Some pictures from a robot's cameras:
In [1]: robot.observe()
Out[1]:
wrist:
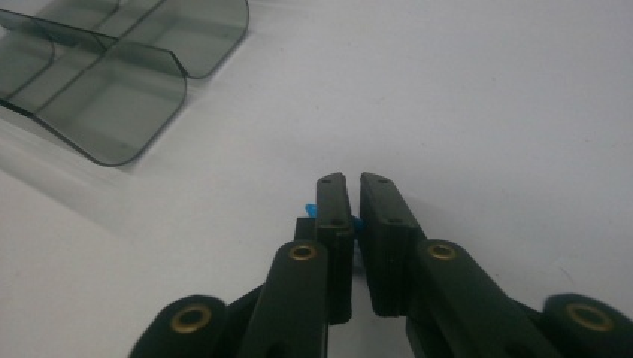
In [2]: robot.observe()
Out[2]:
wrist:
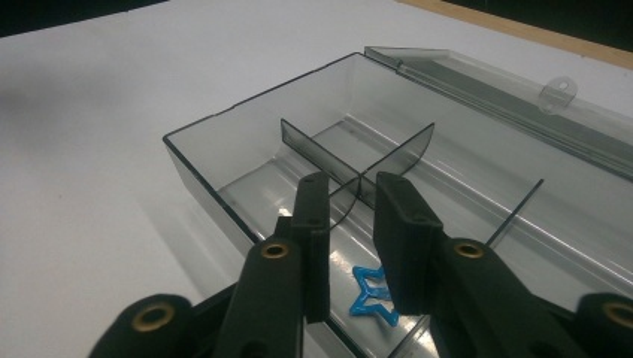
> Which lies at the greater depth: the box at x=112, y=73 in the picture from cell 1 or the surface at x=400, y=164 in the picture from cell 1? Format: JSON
{"estimate": "box at x=112, y=73 in the picture from cell 1"}
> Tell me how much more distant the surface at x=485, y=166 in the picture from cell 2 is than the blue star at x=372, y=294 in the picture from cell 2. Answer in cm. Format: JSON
{"estimate_cm": 3.2}
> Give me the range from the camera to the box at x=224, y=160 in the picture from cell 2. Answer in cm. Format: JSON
{"estimate_cm": 17.0}
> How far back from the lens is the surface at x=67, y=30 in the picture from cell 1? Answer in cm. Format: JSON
{"estimate_cm": 18.8}
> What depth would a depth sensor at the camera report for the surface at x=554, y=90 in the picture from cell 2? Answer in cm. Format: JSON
{"estimate_cm": 23.6}
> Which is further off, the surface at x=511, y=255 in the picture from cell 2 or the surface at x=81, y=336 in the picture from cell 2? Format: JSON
{"estimate": "surface at x=511, y=255 in the picture from cell 2"}
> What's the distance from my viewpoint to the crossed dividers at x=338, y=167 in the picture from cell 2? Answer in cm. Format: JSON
{"estimate_cm": 16.4}
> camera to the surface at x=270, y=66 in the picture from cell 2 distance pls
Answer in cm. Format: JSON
{"estimate_cm": 28.4}
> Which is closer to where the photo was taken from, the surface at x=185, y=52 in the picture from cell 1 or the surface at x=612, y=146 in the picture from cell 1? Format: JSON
{"estimate": "surface at x=612, y=146 in the picture from cell 1"}
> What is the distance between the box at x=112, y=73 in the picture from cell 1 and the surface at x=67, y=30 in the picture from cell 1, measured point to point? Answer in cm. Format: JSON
{"estimate_cm": 3.4}
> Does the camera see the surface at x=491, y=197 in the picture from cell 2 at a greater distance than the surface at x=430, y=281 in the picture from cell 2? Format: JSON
{"estimate": true}
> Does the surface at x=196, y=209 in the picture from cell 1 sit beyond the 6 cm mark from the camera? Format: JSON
{"estimate": true}
